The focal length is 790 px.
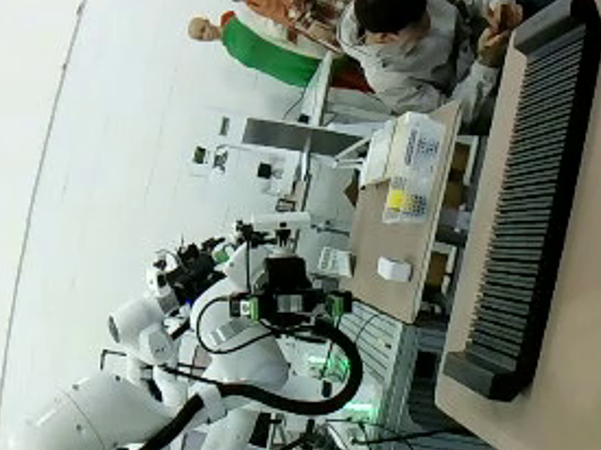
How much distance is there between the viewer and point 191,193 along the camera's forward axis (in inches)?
204.90

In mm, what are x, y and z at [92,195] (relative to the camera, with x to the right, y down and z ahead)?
(-1377, -211, 5113)

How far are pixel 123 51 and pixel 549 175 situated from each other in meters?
4.660

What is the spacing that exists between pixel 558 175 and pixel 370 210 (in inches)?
70.22

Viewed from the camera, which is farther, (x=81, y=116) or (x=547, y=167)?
(x=81, y=116)

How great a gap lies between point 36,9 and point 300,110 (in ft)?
6.363

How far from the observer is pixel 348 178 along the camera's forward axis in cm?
427.7

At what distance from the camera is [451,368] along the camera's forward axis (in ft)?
3.224

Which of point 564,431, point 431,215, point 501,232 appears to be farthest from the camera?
point 431,215

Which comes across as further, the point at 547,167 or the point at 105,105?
the point at 105,105

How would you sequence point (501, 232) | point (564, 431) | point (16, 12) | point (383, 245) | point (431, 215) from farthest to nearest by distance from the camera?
point (16, 12)
point (383, 245)
point (431, 215)
point (501, 232)
point (564, 431)

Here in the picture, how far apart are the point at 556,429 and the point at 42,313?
187.56 inches

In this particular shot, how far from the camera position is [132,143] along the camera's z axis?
5149mm

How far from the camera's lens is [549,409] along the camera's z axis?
779 millimetres

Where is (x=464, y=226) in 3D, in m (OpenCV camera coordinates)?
(0.492, 0.000, 2.341)

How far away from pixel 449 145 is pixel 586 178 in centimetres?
131.3

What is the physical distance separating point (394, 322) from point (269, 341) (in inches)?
42.73

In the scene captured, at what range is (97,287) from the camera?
16.807ft

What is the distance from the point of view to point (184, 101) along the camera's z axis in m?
5.202

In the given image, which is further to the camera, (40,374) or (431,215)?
(40,374)

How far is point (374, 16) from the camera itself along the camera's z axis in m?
2.436

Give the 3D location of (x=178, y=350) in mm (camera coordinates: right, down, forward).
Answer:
(-301, 301, 1889)

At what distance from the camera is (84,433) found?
3.223 ft
